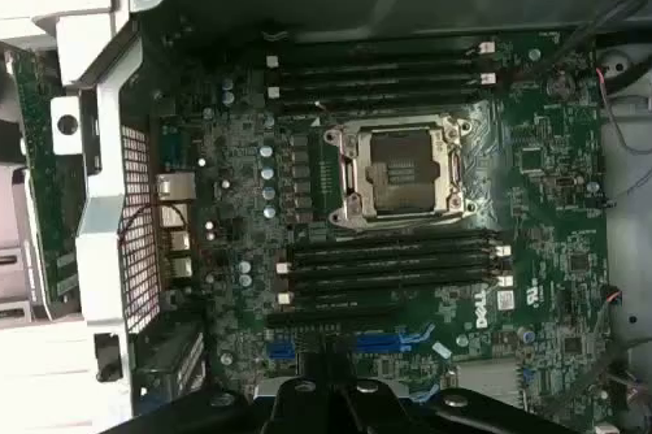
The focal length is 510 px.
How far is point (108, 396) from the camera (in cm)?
20.3
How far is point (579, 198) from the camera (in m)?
0.355
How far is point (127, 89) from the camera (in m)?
0.230
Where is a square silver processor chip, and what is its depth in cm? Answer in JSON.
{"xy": [400, 161], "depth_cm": 35.1}
